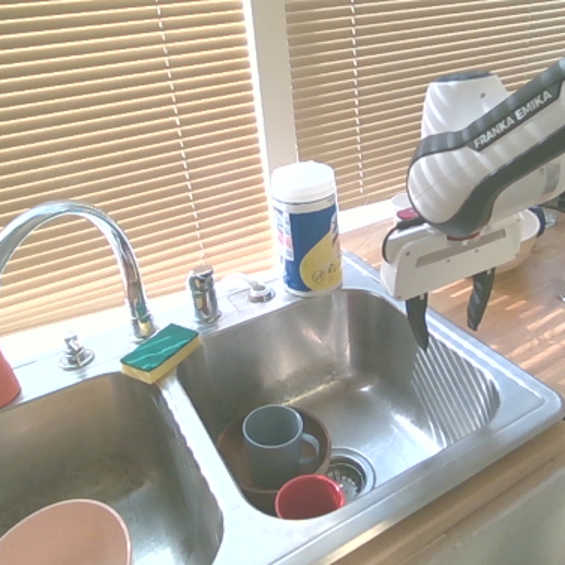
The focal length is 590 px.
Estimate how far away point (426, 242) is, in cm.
68.8
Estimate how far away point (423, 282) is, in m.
0.708
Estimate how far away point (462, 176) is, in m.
0.519
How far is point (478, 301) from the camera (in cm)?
78.3
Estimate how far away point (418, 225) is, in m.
0.691
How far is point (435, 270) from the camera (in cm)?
71.1
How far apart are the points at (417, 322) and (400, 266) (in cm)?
10.9
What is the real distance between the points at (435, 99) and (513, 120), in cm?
17.8
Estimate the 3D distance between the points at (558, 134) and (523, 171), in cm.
4.6
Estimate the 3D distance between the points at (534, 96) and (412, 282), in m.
0.308
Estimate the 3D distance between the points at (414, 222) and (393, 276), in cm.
6.7
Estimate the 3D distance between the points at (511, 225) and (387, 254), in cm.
17.7
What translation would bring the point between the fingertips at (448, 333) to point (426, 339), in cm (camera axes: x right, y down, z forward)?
-3.5, 0.0, -3.4
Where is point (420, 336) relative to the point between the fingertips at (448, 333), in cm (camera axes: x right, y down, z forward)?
-4.3, -0.3, -3.2
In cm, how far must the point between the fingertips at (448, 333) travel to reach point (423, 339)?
5.4
